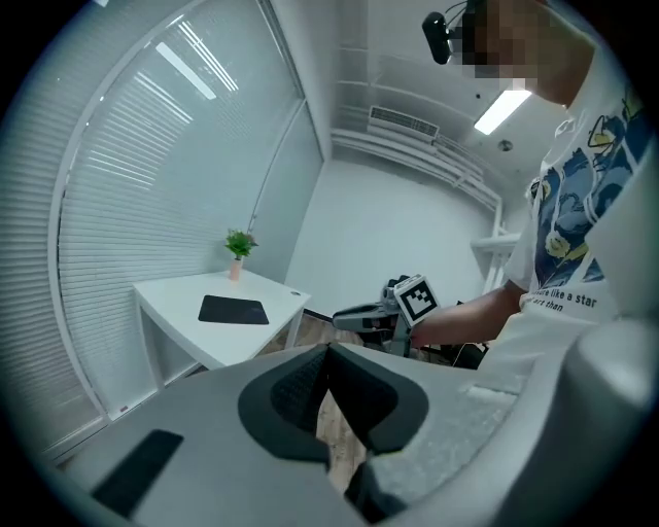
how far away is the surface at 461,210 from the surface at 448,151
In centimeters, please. ~112.0 centimeters.
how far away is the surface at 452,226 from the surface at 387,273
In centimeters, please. ~150.2 centimeters.
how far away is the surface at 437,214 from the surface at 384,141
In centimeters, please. ~150.0 centimeters.
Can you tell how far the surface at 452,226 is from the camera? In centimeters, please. ~233.1 centimeters.
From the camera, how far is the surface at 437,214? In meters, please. ~2.346 meters.
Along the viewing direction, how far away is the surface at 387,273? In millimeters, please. ~2427 millimeters.
